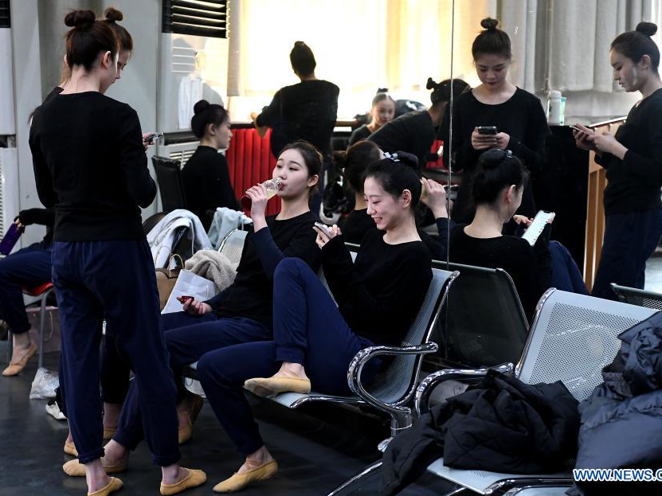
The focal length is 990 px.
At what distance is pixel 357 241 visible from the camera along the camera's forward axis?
4440mm

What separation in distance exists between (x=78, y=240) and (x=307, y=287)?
31.8 inches

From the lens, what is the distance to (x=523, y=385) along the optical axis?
2.85 m

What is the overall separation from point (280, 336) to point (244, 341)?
0.36 metres

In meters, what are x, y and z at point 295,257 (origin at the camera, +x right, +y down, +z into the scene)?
(-0.13, 0.04, 3.70)

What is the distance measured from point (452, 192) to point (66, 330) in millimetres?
1780

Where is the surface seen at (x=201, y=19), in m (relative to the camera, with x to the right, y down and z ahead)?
(-0.81, -1.43, 6.21)

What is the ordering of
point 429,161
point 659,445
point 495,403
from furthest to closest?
1. point 429,161
2. point 495,403
3. point 659,445

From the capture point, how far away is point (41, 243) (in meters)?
5.34

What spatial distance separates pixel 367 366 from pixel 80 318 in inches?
39.9

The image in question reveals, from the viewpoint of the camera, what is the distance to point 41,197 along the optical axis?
137 inches

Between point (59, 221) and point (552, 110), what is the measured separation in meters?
1.93

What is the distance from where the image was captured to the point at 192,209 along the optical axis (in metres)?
5.61

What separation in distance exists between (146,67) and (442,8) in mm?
2739

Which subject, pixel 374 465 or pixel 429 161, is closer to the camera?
pixel 374 465

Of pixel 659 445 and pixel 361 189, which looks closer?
pixel 659 445

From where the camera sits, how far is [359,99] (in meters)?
4.73

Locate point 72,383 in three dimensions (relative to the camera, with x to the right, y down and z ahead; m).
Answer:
(-0.87, 0.45, 3.32)

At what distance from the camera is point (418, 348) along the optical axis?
11.3 ft

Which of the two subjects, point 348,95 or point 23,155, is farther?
point 23,155

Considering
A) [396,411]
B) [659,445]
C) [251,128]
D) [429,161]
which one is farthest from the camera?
[251,128]

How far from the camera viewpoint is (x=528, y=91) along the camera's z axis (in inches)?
156

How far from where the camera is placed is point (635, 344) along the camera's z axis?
2.64 metres
